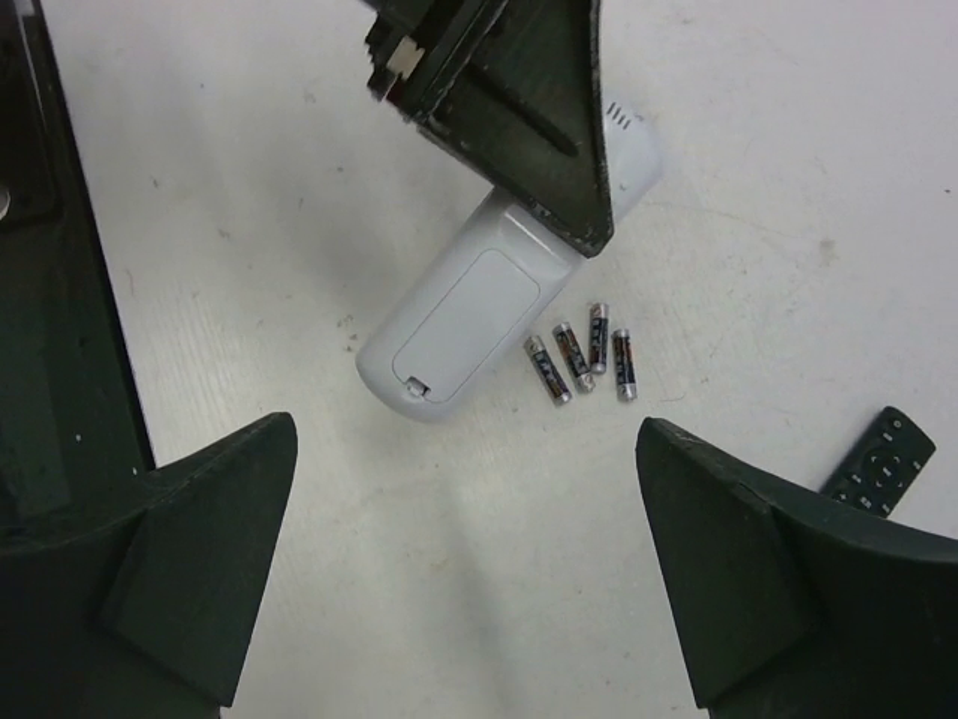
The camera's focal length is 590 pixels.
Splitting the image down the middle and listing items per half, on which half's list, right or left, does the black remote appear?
right
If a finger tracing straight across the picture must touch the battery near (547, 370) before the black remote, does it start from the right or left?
left
